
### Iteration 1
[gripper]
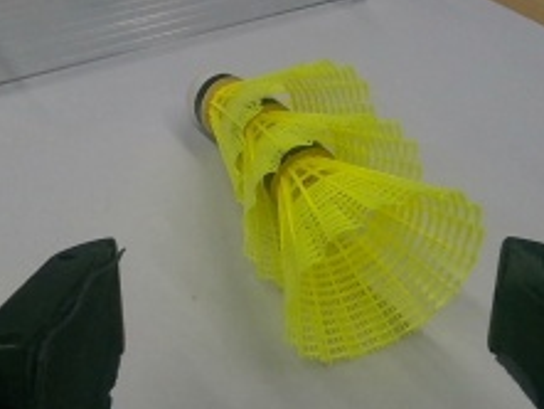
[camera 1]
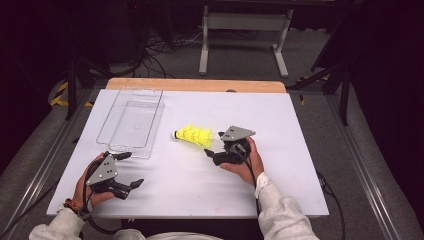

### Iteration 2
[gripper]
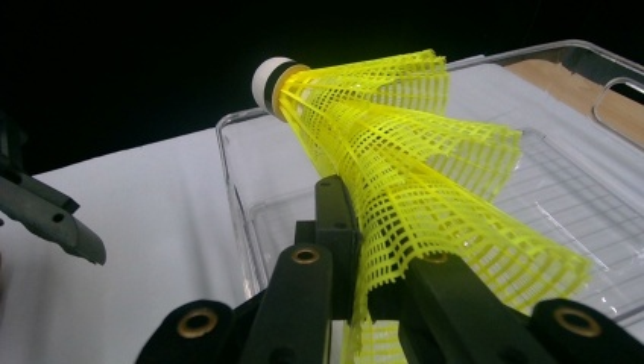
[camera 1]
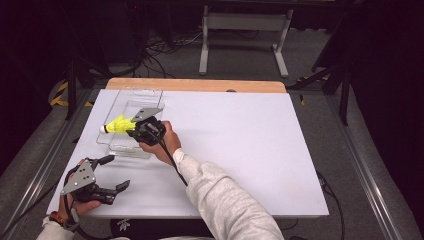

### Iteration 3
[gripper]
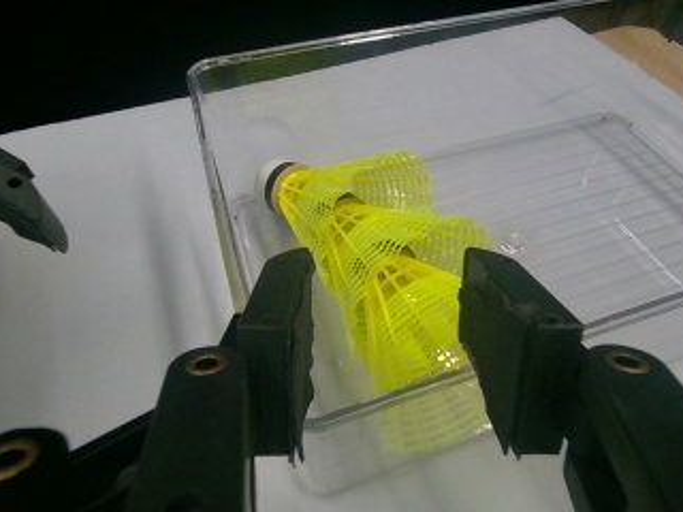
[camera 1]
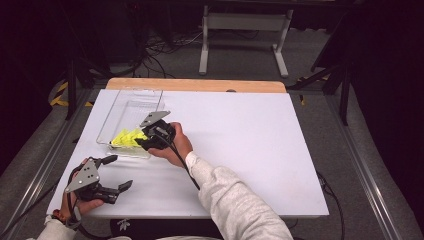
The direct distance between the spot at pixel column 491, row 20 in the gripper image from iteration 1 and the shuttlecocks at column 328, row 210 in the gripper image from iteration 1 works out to 25.4 centimeters.
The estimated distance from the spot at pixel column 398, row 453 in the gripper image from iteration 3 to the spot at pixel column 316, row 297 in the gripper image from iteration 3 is 7.3 centimeters.
